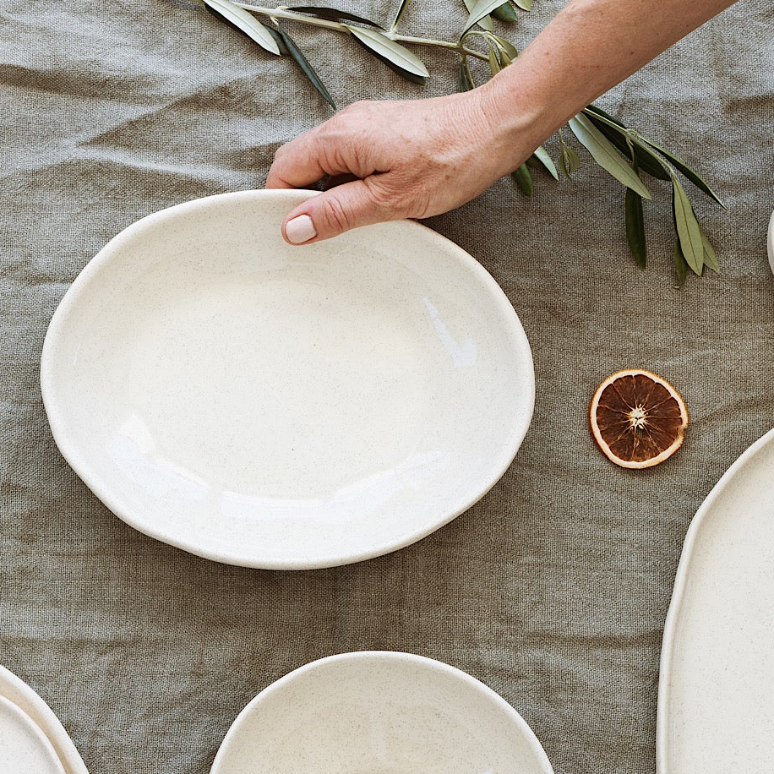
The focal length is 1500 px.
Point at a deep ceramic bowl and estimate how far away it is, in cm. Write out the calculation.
Location: (285, 383)
Edge pixels: (41, 366), (531, 400)
Size in pixels = sqrt((531 - 41)**2 + (400 - 366)**2) = 491 px
True size ~ 26.0 cm
Distance = focal length * true size / size in pixels = 1500 * 26.0 / 491 = 79.4 cm
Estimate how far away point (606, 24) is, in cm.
73.8
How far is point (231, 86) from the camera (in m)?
0.818
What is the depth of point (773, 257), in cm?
80.1
